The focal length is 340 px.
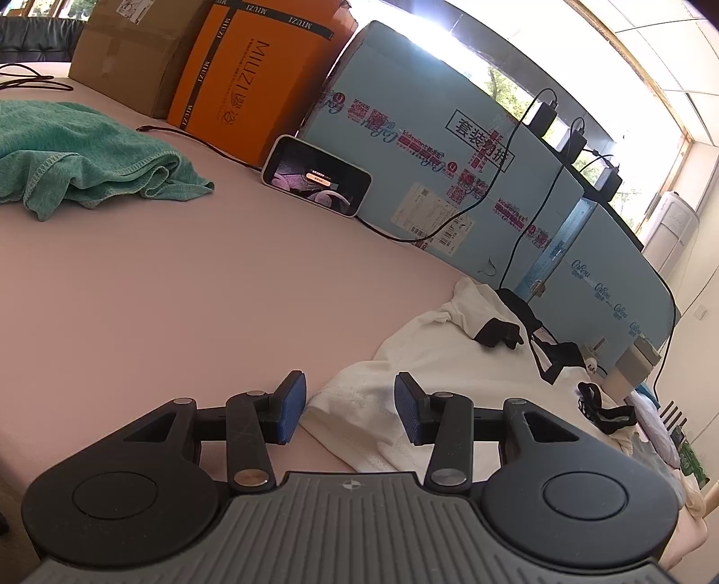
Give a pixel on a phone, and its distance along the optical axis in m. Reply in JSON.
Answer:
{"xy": [317, 175], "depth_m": 0.436}

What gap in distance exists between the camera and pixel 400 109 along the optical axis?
42.0 cm

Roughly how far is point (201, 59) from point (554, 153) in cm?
64.7

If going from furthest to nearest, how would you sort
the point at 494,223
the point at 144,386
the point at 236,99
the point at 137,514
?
the point at 494,223 → the point at 236,99 → the point at 144,386 → the point at 137,514

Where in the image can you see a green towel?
[86, 157]

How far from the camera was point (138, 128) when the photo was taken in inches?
13.87

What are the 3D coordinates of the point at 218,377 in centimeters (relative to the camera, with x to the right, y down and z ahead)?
(-6.4, 3.8, 15.4)

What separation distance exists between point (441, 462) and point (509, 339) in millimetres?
354

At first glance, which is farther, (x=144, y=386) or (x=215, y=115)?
(x=215, y=115)

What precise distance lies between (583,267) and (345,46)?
0.600m

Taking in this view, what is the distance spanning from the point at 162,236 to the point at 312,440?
0.178 meters

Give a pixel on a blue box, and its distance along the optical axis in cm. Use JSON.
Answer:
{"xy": [427, 148], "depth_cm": 45.6}

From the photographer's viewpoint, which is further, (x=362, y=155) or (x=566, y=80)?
(x=566, y=80)

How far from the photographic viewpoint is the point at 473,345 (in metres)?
0.336

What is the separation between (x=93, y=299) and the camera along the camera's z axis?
0.461ft

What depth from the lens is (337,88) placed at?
39.4cm

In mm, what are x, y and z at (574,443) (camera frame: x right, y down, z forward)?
(58, 37, 66)

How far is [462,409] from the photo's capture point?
0.296ft

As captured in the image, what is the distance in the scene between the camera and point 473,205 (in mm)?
487

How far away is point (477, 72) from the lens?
2968 mm
